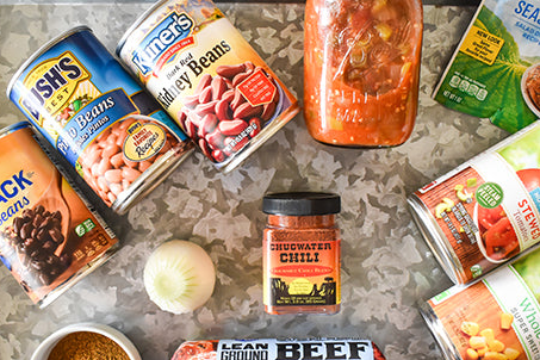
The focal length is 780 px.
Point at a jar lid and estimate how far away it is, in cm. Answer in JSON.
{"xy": [300, 204], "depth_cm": 52.5}
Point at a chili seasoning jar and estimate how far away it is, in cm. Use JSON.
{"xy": [300, 253], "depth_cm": 53.2}
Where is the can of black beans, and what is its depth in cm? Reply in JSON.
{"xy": [28, 212], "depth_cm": 52.7}
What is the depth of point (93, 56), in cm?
52.1
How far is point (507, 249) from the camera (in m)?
0.523
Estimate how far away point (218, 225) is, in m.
0.579
